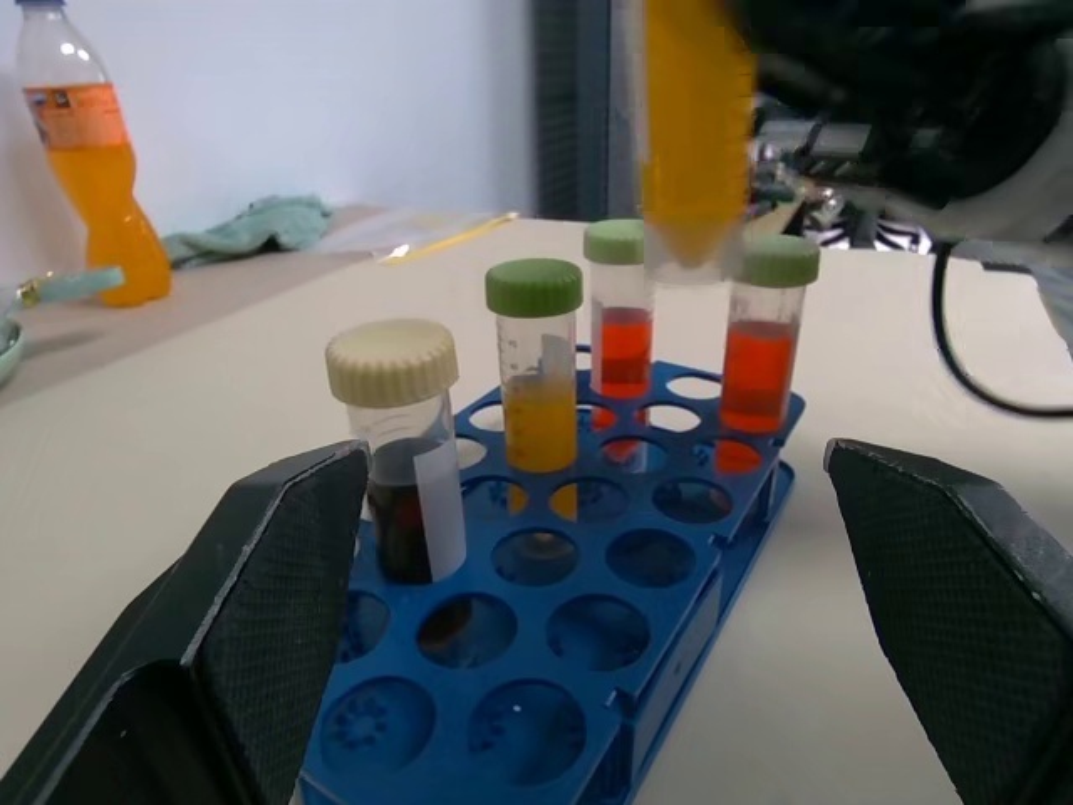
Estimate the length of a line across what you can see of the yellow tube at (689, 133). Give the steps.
Real size: about 2.7 cm
Opposite edges: (642, 132), (749, 135)
Apparent size = sqrt((749 - 642)^2 + (135 - 132)^2) = 107 px
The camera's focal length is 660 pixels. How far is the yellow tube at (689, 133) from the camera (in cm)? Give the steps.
Distance from the camera = focal length * real size / apparent size = 660 * 2.7 / 107 = 16.7 cm
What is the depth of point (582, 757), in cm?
14.4
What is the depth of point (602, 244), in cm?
26.7
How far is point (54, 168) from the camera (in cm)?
52.8
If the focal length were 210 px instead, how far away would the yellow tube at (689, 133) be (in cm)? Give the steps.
Distance from the camera = focal length * real size / apparent size = 210 * 2.7 / 107 = 5.3 cm
